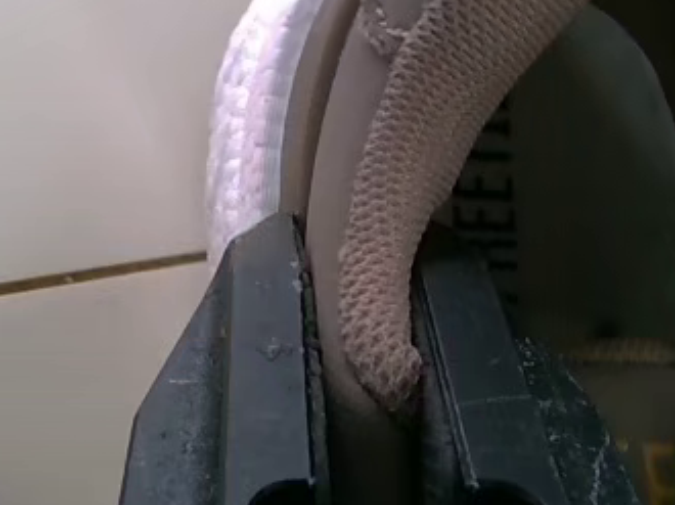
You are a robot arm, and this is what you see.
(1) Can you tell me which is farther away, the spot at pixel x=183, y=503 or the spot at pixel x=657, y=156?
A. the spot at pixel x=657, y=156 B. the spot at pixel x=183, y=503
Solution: A.
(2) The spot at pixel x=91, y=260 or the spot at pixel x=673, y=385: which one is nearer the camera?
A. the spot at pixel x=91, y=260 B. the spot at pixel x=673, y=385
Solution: B.
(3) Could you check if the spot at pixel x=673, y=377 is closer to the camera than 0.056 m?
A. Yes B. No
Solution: B.
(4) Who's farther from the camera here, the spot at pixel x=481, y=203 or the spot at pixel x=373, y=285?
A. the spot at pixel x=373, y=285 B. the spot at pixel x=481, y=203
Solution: B.
